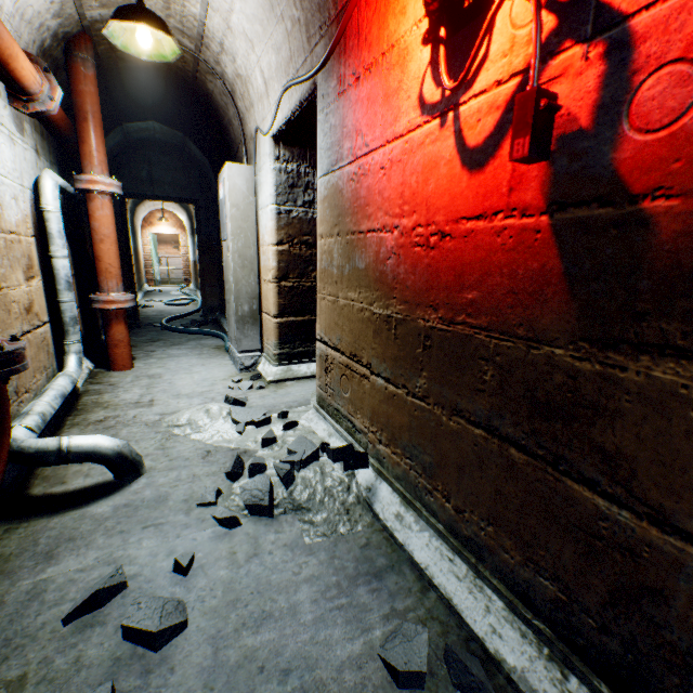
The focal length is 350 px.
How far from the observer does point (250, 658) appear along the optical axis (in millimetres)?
1007

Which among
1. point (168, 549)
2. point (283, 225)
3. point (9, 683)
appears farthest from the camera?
point (283, 225)

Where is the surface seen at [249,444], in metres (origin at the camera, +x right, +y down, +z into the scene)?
(-0.61, 0.61, 2.17)

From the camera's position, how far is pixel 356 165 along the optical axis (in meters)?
1.64

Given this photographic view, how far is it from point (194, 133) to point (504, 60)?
17.7ft

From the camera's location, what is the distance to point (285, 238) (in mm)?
3135

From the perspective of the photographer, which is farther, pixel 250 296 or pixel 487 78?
pixel 250 296

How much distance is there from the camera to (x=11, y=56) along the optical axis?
1.92 metres

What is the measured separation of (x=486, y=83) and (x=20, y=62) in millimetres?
2665

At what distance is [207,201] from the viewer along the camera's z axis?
253 inches

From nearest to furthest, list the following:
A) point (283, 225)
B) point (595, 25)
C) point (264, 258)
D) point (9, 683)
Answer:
point (595, 25) < point (9, 683) < point (283, 225) < point (264, 258)

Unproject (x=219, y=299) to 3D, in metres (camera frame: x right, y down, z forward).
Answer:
(-2.50, -0.93, 6.80)

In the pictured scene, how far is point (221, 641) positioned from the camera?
105 centimetres

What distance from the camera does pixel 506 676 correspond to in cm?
96

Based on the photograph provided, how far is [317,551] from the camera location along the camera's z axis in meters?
1.39

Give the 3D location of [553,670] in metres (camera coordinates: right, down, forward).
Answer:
(0.54, 0.84, 0.89)

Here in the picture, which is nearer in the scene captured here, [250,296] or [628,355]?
[628,355]

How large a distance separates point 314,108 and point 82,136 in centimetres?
221

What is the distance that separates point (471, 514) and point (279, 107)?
2837 mm

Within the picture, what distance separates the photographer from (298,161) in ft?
9.97

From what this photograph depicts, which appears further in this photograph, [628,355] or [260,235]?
[260,235]

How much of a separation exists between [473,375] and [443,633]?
0.82 m

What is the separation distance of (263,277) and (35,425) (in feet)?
6.94
